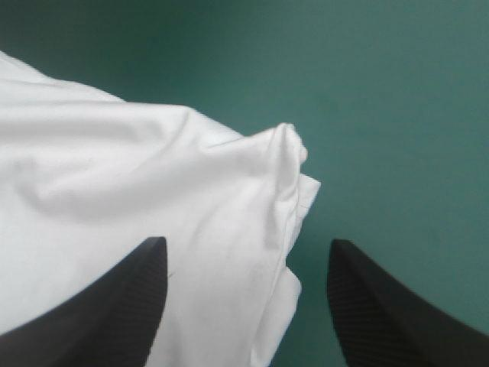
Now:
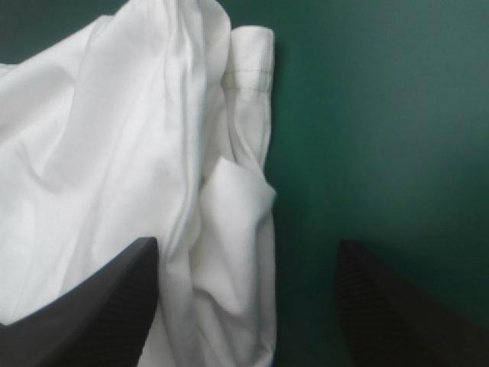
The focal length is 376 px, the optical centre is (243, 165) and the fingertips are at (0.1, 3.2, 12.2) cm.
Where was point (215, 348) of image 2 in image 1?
out of view
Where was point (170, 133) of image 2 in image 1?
[271, 250]
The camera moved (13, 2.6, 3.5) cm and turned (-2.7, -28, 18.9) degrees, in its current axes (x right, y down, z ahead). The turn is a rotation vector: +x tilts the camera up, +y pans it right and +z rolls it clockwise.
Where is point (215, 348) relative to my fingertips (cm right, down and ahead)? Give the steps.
In image 1: out of view, so can't triangulate
Depth ≈ 12.6 cm
Right of the camera = (x - centre x) * depth / focal length = (215 - 243) * 12.6 / 376 = -0.9 cm
Down from the camera = (y - centre y) * depth / focal length = (348 - 165) * 12.6 / 376 = 6.1 cm
Offset = (right, down, depth) - fingertips = (-0.9, 6.1, 12.6) - (0.1, 3.2, 12.2) = (-1.0, 2.9, 0.4) cm
Between the fingers? no
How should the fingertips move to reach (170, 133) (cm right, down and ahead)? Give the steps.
In image 1: (271, 250)
Lens distortion: small
With the camera's turn undone = (271, 250) rotated by (2.7, 28, -18.9) degrees = (506, 196)
Shift in x = 506 - 170 = 336 px
Pixels from centre = 506 - 243 = 263 px
Depth = (focal length * move right - pixels from centre * move ahead) / shift = (376 * 13 - 263 * 3.5) / 336 = (4888 - 920.5) / 336 = 3967.5 / 336 = 11.8 cm
Right of the camera = (x - centre x) * depth / focal length = (170 - 243) * 11.8 / 376 = -2.3 cm
Down from the camera = (y - centre y) * depth / focal length = (133 - 165) * 11.8 / 376 = -1.0 cm
Offset = (right, down, depth) - fingertips = (-2.3, -1.0, 11.8) - (0.1, 3.2, 12.2) = (-2.4, -4.2, -0.4) cm
Between the fingers? no
